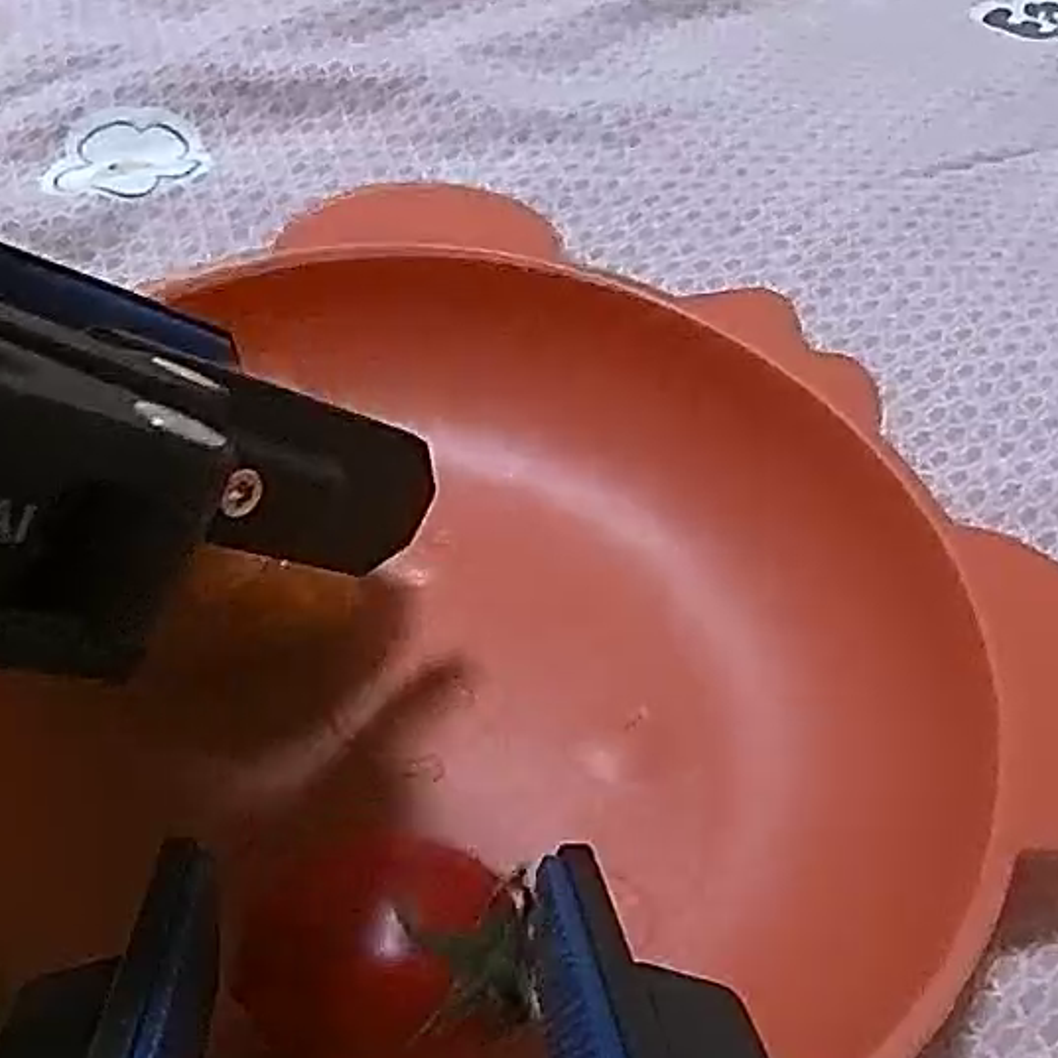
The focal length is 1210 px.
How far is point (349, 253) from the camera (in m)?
0.193
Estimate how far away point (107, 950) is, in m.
0.131
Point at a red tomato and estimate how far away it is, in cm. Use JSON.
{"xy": [381, 970], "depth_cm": 11.2}
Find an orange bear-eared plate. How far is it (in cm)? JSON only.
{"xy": [686, 631], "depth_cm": 16.2}
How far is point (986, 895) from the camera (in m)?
0.111
